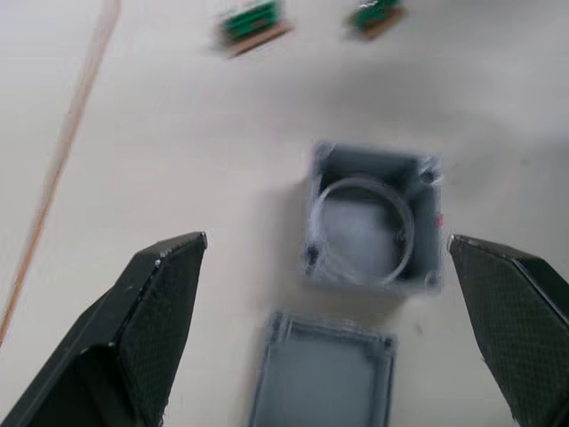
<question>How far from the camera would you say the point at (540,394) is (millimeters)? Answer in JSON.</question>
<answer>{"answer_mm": 65}</answer>
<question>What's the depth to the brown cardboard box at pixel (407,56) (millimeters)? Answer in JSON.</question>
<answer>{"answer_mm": null}</answer>
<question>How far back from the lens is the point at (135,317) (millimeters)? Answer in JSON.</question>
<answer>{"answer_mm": 61}</answer>
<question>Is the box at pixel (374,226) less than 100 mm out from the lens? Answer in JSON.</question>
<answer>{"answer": false}</answer>
